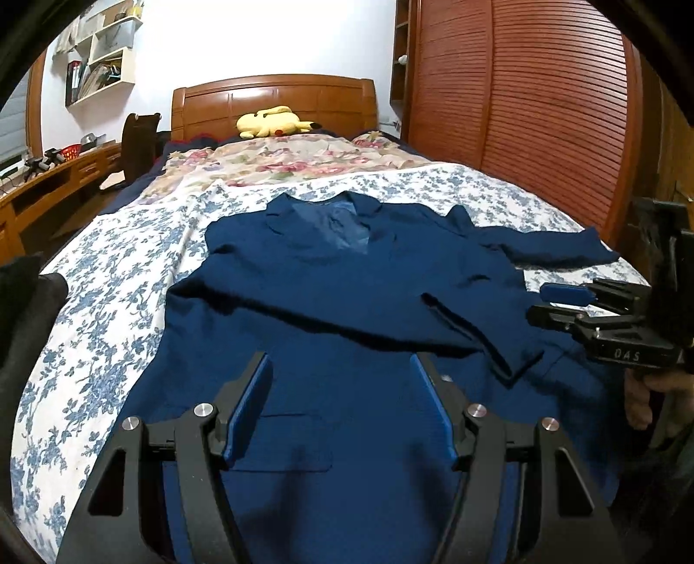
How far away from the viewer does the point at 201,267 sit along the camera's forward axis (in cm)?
24.8

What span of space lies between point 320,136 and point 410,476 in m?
1.52

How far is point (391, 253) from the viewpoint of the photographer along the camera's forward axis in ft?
1.19

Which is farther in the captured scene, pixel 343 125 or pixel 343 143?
pixel 343 125

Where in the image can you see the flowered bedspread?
(104,304)

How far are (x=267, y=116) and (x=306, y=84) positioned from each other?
1.281ft

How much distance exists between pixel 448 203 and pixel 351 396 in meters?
0.55

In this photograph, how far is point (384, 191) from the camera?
61.4 cm

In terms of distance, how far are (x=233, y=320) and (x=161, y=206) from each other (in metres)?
0.52

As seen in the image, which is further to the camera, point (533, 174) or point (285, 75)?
point (285, 75)

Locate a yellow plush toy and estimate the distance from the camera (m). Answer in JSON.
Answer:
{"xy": [271, 122], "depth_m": 1.244}

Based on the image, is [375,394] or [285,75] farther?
[285,75]

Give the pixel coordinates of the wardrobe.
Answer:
(542,109)

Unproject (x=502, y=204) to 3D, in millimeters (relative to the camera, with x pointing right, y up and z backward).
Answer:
(416, 226, -571)

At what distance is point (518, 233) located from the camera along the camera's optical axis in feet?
1.35

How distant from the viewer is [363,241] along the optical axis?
0.39m

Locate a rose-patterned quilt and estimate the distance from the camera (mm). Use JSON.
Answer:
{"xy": [278, 161], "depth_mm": 951}

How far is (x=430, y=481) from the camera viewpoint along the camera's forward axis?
4.84 inches

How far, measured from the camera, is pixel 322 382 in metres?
0.18

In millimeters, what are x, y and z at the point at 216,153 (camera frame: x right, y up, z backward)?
(-617, 692, -1094)

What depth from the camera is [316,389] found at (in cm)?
17.8
